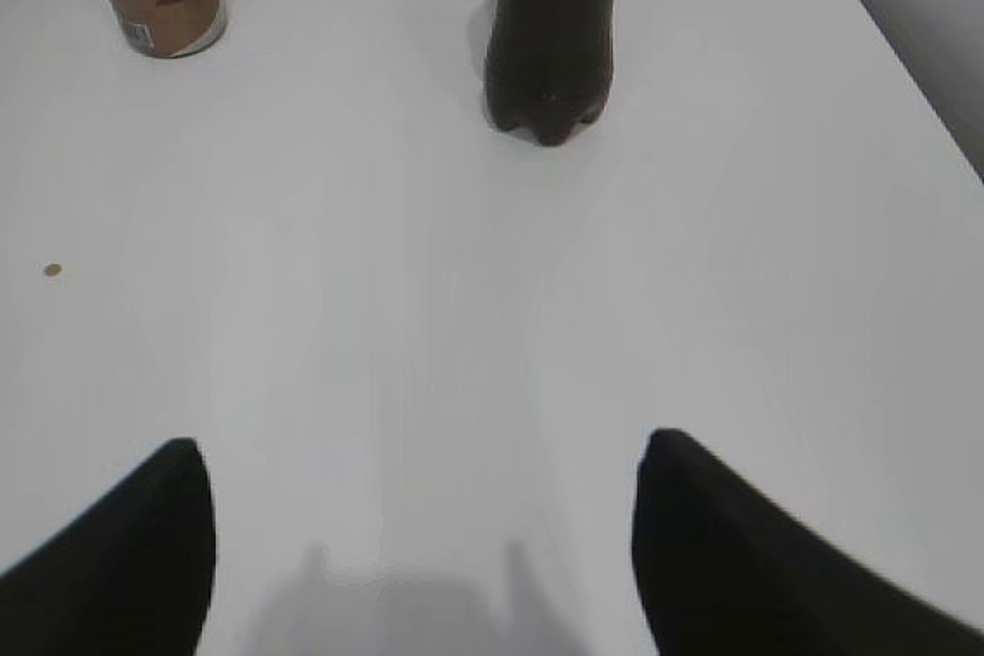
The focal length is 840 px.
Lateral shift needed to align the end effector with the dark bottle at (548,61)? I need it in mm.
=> right by 56
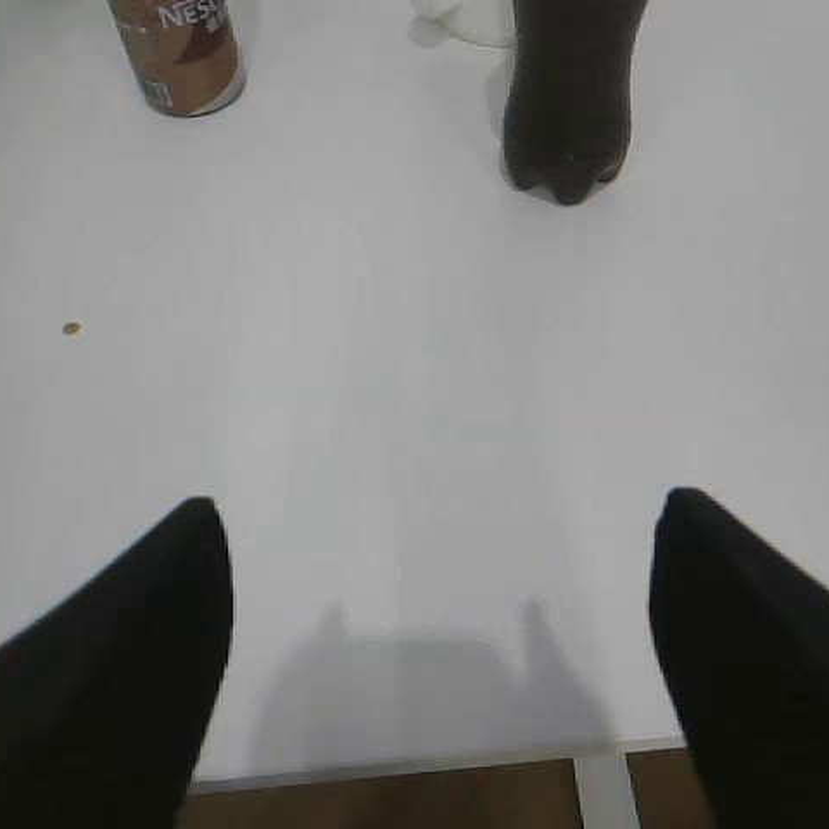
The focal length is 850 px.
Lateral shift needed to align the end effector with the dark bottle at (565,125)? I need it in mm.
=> right by 57
